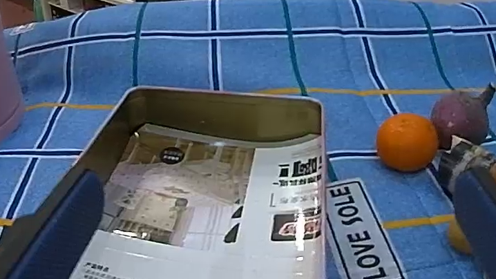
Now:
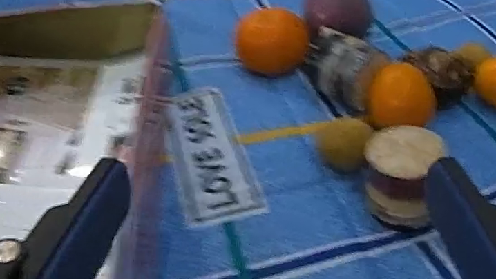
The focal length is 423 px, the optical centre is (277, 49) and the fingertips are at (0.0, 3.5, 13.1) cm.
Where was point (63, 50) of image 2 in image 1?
[217, 129]
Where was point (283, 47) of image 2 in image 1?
[419, 150]
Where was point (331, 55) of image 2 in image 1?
[462, 160]
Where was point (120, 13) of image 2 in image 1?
[281, 105]
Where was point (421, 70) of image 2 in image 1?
out of view
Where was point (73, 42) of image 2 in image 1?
[227, 122]
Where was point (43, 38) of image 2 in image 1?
[197, 114]
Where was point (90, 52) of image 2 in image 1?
[242, 134]
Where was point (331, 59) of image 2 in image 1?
[461, 164]
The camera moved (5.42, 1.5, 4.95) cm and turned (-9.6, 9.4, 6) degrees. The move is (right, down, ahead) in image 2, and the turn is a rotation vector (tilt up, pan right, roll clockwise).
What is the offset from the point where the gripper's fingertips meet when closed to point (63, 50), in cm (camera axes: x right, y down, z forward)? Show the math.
Same point in image 1: (217, 129)
Lens distortion: too large to triangulate
Depth by eye: about 27.1 cm
Right of the camera: about -15.0 cm
Down from the camera: about 0.1 cm
From the fingertips = (right, down, depth) - fingertips = (-15.0, 0.1, 27.1) - (0.0, 3.5, 13.1) = (-15.0, -3.4, 14.0) cm
If I closed now, would that point be between the fingertips? no
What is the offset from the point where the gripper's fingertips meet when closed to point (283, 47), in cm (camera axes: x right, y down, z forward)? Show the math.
Same point in image 1: (419, 150)
Lens distortion: too large to triangulate
Depth by eye: about 25.7 cm
Right of the camera = (x - centre x) * depth / focal length = (283 - 277) * 25.7 / 423 = 0.4 cm
Down from the camera = (y - centre y) * depth / focal length = (47 - 49) * 25.7 / 423 = -0.1 cm
From the fingertips = (right, down, depth) - fingertips = (0.4, -0.1, 25.7) - (0.0, 3.5, 13.1) = (0.4, -3.6, 12.6) cm
If I closed now, would that point be between the fingertips? no
